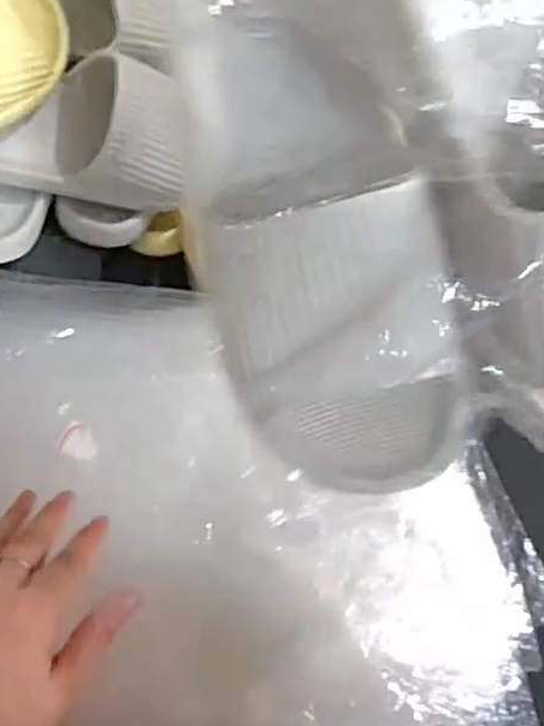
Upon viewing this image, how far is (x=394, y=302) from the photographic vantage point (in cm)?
29.0

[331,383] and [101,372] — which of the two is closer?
[331,383]

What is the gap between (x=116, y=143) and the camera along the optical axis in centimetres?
56.6

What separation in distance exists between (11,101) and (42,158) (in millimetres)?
52

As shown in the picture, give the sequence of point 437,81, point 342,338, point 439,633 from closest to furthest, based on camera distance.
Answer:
1. point 437,81
2. point 342,338
3. point 439,633

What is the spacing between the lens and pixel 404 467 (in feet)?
1.06

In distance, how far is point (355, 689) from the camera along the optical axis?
1.322 feet

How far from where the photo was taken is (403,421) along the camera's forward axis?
1.049ft

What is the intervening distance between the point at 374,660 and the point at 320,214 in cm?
28.8

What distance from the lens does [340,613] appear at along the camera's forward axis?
42.7 centimetres

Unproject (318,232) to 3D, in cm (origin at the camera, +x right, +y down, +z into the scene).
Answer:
(1.8, -5.0, 27.8)

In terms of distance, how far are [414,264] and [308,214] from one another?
0.154 ft

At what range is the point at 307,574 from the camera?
0.44 metres

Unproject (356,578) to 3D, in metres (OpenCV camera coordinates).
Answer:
(0.058, 0.147, 0.446)

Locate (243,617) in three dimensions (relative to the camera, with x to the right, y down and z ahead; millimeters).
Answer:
(-18, 167, 424)

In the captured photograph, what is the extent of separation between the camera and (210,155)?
0.34 metres

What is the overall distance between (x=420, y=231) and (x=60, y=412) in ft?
1.05

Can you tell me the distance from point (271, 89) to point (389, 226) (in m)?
0.10

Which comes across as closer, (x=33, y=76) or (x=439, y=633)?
(x=439, y=633)

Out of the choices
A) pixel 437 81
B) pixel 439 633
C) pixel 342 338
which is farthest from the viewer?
pixel 439 633

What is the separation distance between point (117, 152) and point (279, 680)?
0.42 metres

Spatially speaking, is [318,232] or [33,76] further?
[33,76]

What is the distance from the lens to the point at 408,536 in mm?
475
